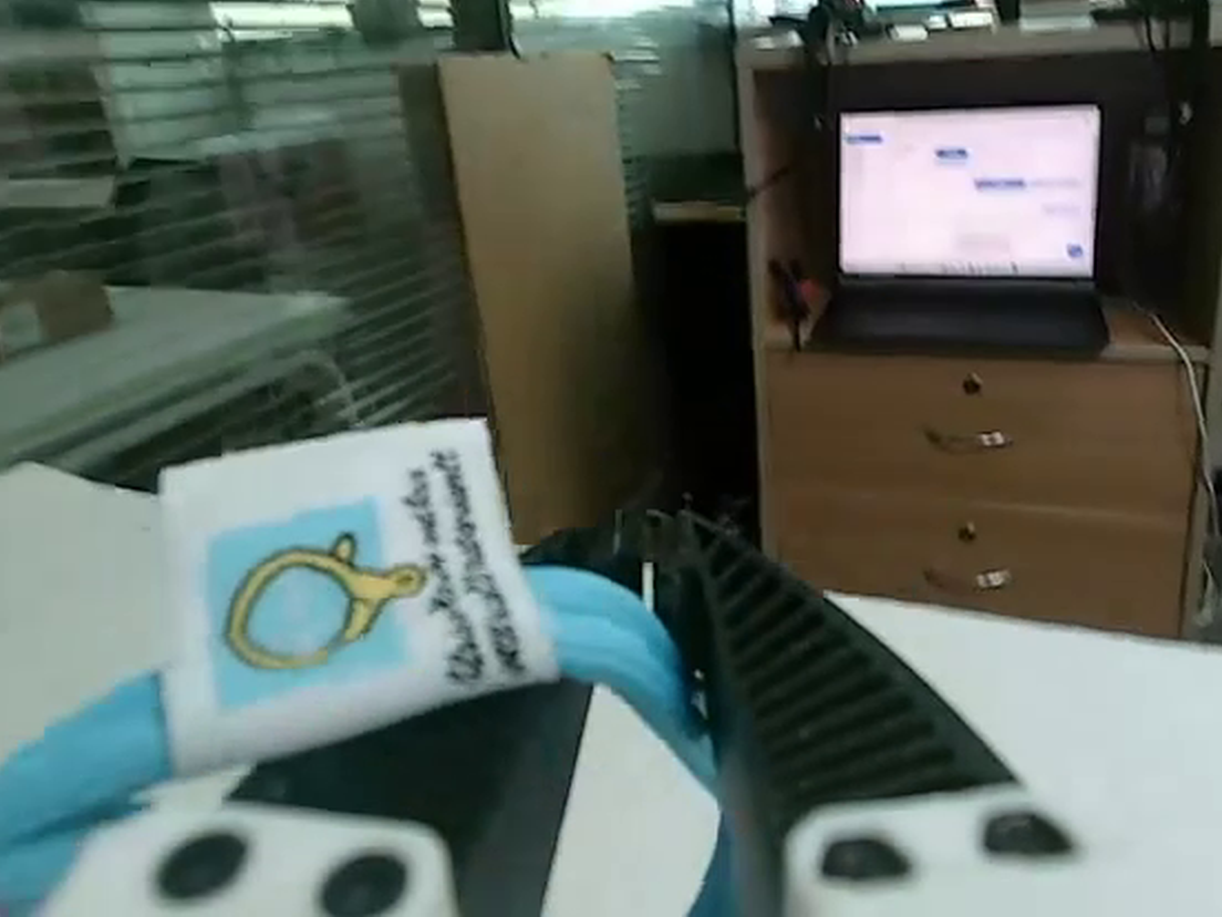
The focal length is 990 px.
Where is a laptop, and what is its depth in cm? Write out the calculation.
Location: (964, 207)
Opposite edges: (840, 231), (1094, 231)
Size in pixels = 1094 - 840 = 254 px
Actual size ~ 34.2 cm
Depth = focal length * actual size / size in pixels = 990 * 34.2 / 254 = 133.3 cm
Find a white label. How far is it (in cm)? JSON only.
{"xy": [14, 324], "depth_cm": 75.2}
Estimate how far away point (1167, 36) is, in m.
1.080
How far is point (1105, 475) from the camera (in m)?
1.242
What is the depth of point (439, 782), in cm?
8.8
